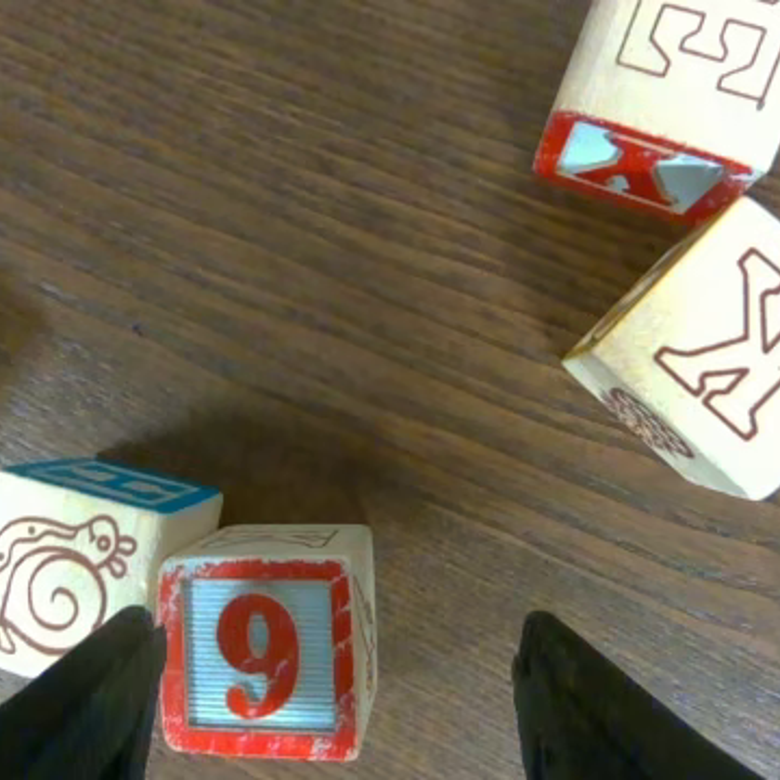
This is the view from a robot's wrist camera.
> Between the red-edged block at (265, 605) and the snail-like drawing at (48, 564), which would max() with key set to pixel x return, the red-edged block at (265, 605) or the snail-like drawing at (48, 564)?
the red-edged block
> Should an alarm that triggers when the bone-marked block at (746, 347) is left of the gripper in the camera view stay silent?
yes
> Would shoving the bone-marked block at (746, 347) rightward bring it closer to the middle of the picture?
no
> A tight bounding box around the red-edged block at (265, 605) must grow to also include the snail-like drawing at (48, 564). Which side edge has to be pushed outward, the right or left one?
left
